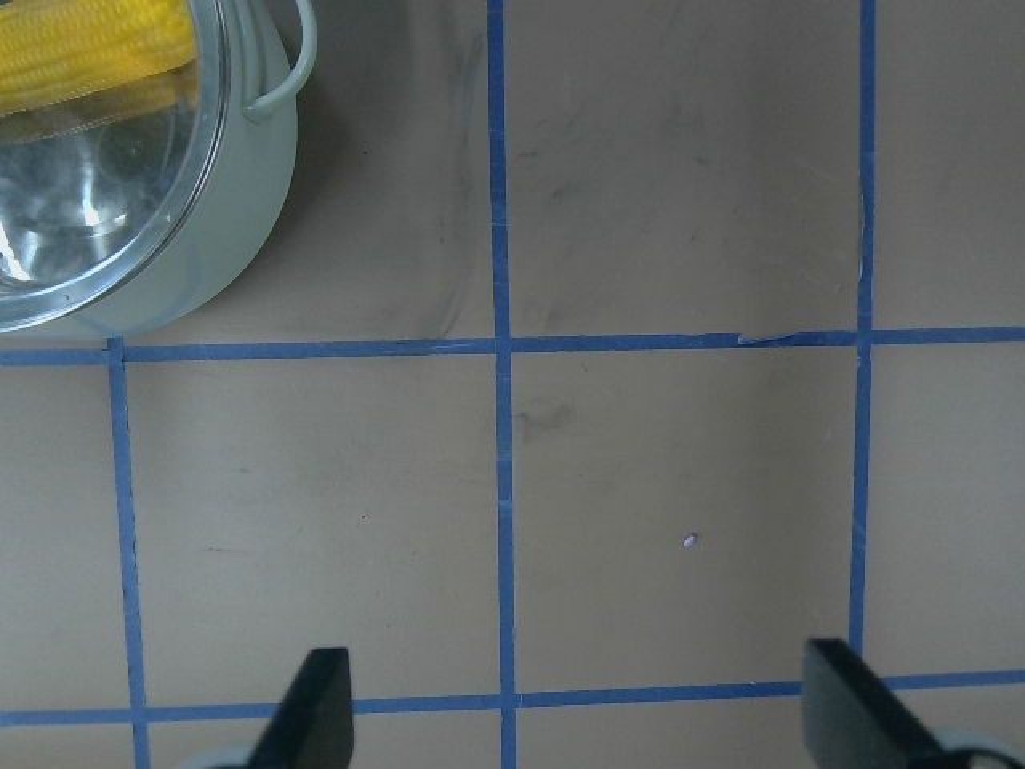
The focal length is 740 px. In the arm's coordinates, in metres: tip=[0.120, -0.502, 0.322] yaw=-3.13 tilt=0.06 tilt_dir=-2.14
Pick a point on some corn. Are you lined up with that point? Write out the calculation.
Corn: pixel (66, 48)
Going straight down, the gripper lands at: (519, 455)
Error right in the picture ≈ -0.220 m
Error up in the picture ≈ 0.218 m
Picture right, in the arm's axes = (cos(yaw), sin(yaw)) = (cos(-3.13), sin(-3.13)) = (-1.000, -0.012)
Picture up, in the arm's axes = (-sin(yaw), cos(yaw)) = (0.012, -1.000)
Move = error right · picture right + error up · picture up = -0.220 · (-1.000, -0.012) + 0.218 · (0.012, -1.000) = (0.223, -0.215) m
New position = tip + move = (0.120, -0.502) + (0.223, -0.215) = (0.343, -0.717) m
Length of the move = √(0.223² + (-0.215)²) = 0.310 m
Lined up (within 0.02 m)? 0.310 ≥ 0.02, so no
